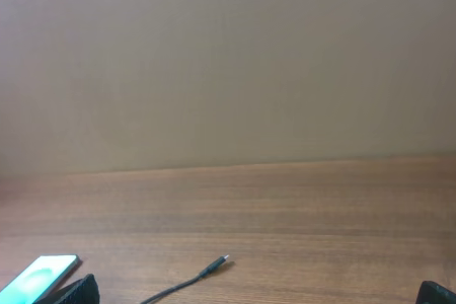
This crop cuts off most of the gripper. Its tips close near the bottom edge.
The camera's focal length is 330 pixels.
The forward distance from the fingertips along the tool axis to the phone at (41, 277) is 25.1 cm.
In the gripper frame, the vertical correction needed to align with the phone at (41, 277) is 22.0 cm down.
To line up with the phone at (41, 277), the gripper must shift left.
